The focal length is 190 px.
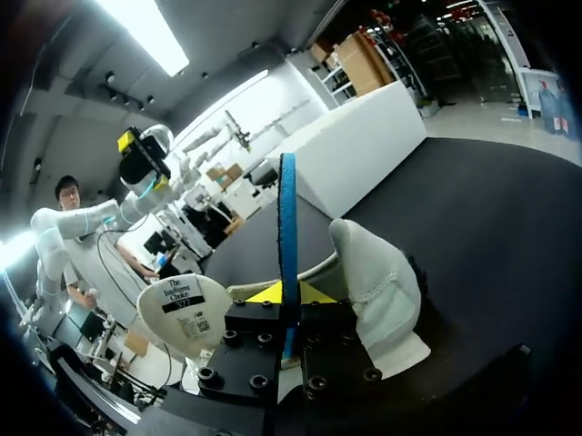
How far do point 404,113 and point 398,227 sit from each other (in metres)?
0.248

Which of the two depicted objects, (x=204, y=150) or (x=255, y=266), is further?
(x=204, y=150)

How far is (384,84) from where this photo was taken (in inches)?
90.57

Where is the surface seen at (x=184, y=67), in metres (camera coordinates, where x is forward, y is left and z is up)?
(1.605, 1.367, 1.852)

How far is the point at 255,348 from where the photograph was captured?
2.39 inches

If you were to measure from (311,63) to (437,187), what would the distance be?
209.60 inches

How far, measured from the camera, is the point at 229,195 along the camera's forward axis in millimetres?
3623

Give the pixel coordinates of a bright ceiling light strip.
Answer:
(150, 31)

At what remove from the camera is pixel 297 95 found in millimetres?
4148

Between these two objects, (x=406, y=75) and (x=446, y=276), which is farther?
(x=406, y=75)

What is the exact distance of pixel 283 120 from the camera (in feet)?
12.996

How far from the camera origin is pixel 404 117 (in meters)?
0.303

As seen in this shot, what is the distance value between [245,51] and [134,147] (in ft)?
16.860

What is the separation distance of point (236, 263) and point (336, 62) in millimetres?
4482

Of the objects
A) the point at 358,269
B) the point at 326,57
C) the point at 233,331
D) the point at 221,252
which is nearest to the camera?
the point at 233,331

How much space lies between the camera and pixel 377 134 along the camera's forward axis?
0.300 meters

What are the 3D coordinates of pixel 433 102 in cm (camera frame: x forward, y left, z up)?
(209.2, -228.1, 181.8)

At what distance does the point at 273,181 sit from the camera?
1.558m
